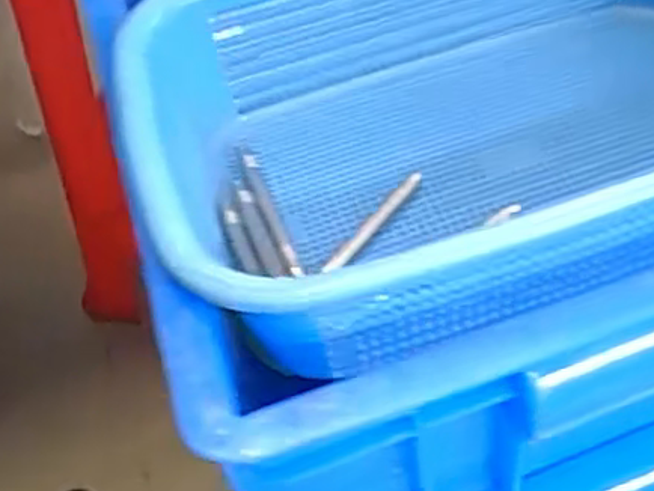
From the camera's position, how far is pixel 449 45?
45.6 centimetres

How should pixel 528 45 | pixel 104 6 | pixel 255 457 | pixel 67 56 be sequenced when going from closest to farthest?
pixel 255 457
pixel 104 6
pixel 528 45
pixel 67 56

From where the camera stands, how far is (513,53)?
46.3cm

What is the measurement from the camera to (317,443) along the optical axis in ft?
0.88

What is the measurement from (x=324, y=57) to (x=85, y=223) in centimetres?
52.1

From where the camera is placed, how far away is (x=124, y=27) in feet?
1.30

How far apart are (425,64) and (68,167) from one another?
0.50 m

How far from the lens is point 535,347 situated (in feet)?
0.87

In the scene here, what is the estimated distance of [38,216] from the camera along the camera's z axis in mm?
1270

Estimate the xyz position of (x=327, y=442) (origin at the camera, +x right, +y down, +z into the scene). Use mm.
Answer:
(1, 56, 269)

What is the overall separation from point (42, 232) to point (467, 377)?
109.2 centimetres

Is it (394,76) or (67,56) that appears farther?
(67,56)

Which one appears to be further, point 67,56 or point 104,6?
point 67,56

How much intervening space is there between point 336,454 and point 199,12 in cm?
21.8

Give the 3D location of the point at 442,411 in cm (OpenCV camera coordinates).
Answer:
(3.6, 5.1, 28.3)

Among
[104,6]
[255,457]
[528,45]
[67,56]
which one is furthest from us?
[67,56]

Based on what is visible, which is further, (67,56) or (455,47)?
(67,56)

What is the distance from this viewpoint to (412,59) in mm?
456

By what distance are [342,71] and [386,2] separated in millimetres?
40

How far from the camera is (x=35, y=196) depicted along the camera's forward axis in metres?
1.26

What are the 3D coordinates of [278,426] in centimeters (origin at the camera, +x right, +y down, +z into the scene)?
(-1.3, 5.1, 26.4)

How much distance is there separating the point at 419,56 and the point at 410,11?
0.02m

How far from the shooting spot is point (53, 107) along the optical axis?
2.732ft
